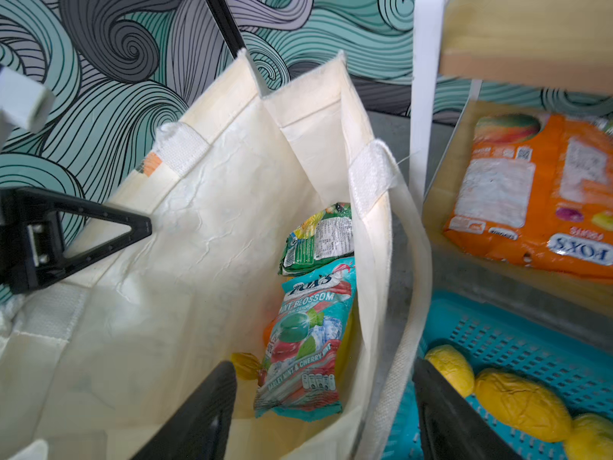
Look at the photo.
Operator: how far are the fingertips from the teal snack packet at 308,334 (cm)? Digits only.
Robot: 18.3
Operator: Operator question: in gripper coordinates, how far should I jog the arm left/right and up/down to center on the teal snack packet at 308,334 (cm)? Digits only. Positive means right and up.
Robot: [-1.1, -12.8]
